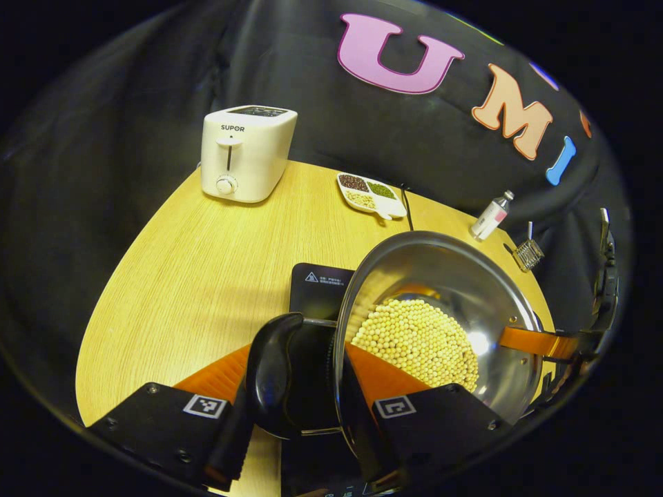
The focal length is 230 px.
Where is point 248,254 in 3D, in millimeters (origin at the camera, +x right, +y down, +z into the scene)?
(-107, 8, 272)

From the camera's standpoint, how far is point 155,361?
0.134 meters

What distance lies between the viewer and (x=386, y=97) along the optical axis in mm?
416

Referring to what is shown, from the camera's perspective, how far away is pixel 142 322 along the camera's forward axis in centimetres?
15.4

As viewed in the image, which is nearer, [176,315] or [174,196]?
[176,315]

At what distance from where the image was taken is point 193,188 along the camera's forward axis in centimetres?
32.9

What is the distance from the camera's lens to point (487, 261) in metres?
0.202

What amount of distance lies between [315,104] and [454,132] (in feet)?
1.246

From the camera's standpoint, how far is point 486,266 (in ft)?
0.658

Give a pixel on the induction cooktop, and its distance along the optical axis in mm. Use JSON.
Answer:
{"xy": [319, 286], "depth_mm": 214}

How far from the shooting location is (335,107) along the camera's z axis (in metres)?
0.449

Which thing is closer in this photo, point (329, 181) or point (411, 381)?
point (411, 381)

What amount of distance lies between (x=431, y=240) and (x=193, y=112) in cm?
60.2

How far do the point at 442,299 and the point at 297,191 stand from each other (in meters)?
0.334

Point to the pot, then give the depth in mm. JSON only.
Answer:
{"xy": [447, 310], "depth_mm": 227}

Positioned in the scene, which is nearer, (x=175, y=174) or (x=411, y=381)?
(x=411, y=381)

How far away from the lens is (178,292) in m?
0.198

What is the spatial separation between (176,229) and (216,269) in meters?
0.102

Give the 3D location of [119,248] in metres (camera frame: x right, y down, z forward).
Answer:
(-0.515, -0.004, 0.355)
